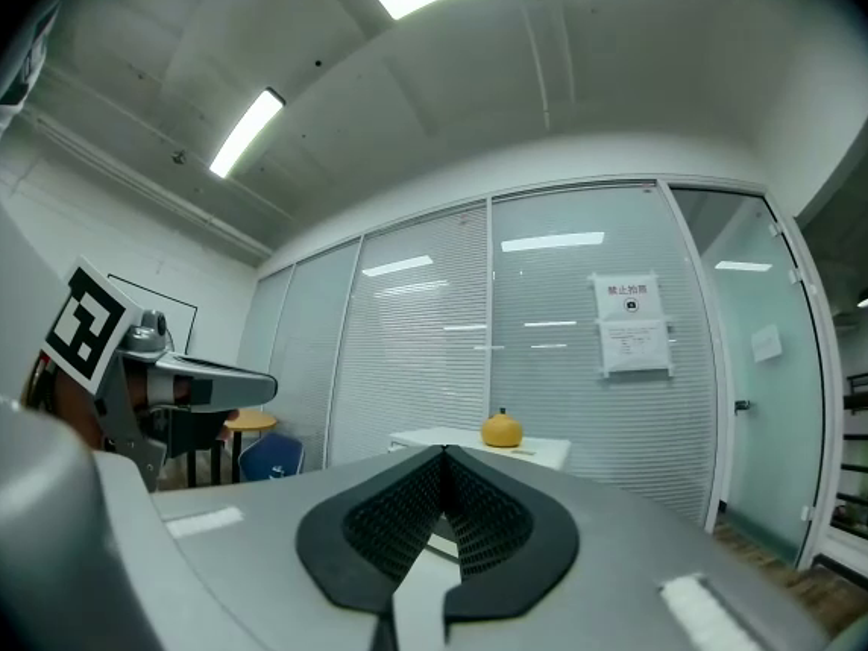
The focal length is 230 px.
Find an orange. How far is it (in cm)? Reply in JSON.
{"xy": [503, 431], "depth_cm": 46.9}
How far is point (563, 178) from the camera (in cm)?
115.3
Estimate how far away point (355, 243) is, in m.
1.800
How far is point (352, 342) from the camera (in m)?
1.493
